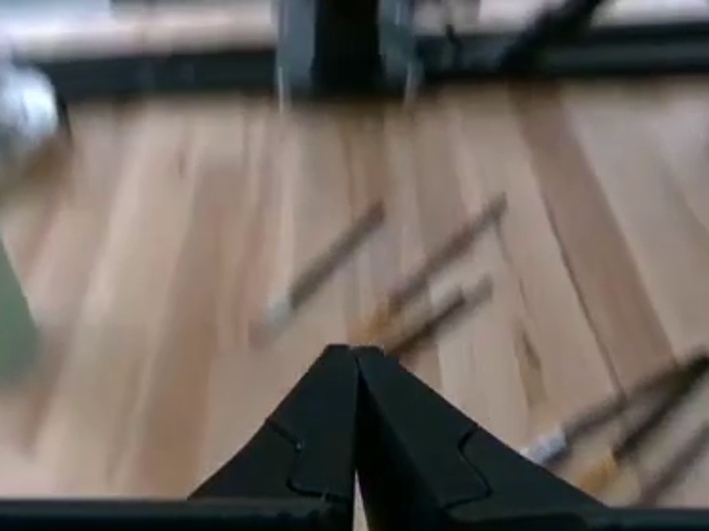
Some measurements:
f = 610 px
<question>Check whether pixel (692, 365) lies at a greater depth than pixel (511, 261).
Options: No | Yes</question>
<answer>No</answer>
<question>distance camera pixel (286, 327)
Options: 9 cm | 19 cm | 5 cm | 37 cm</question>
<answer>37 cm</answer>
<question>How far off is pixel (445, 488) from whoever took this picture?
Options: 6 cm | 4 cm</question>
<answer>6 cm</answer>
